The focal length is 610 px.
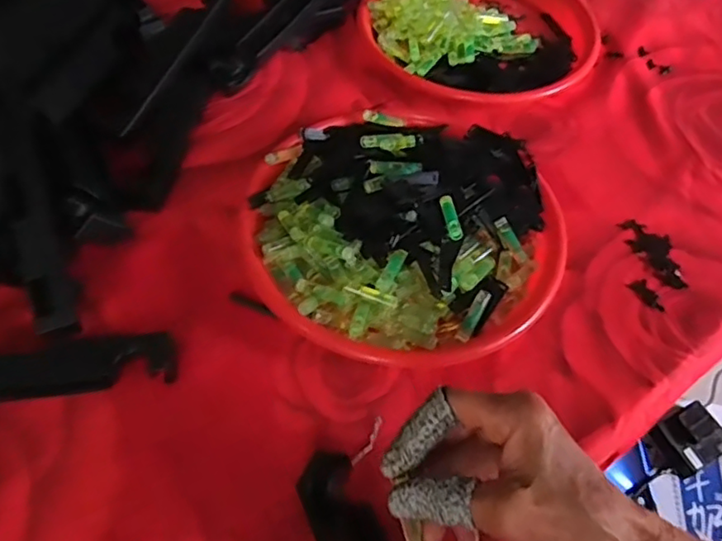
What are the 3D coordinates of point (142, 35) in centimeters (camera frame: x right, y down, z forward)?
(-21.1, -22.9, 59.7)

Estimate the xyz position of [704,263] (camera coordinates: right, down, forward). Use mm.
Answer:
(287, -6, 492)

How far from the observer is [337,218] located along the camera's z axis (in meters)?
0.456

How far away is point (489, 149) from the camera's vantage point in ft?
1.692

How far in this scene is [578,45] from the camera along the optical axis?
0.646 meters

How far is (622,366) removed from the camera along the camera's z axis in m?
0.442

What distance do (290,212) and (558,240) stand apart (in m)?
0.214

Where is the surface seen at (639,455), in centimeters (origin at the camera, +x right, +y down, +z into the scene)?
(36.5, 24.2, 79.0)

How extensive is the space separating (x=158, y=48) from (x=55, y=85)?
0.104 m

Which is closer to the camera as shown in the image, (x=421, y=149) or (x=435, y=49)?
(x=421, y=149)

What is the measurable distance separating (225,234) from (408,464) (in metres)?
0.276

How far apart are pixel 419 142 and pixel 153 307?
24.9 cm

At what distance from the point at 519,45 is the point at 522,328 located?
350 millimetres

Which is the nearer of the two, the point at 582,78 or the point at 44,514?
the point at 44,514

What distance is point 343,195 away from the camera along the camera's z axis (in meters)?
0.462

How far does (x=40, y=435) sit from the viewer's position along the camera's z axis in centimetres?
42.8

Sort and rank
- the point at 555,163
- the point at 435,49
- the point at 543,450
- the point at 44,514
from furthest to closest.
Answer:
the point at 435,49
the point at 555,163
the point at 44,514
the point at 543,450

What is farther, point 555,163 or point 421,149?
point 555,163

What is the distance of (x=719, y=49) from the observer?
0.661 m

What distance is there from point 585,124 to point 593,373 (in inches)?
10.61

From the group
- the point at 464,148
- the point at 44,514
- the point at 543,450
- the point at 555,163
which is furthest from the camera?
the point at 555,163

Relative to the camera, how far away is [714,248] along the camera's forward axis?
50.2 centimetres

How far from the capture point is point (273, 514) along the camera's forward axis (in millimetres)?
383
